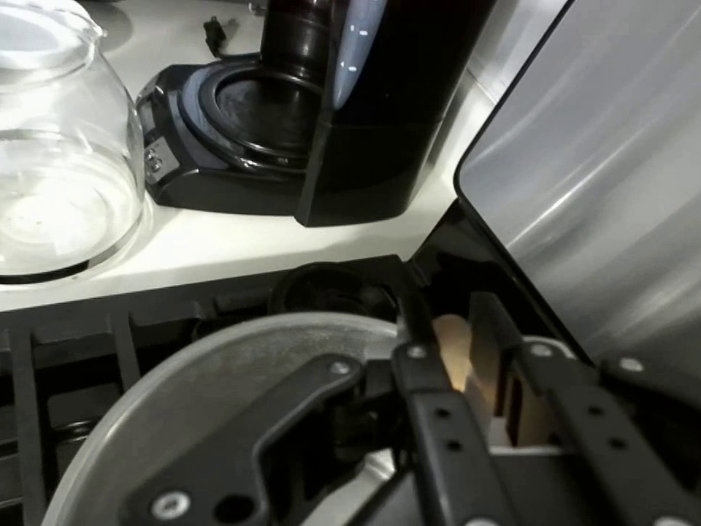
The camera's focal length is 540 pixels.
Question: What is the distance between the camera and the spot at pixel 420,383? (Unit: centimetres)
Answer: 11.3 centimetres

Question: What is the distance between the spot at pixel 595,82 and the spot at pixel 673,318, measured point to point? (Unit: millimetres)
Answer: 127 millimetres

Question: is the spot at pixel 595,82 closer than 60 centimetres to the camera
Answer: Yep

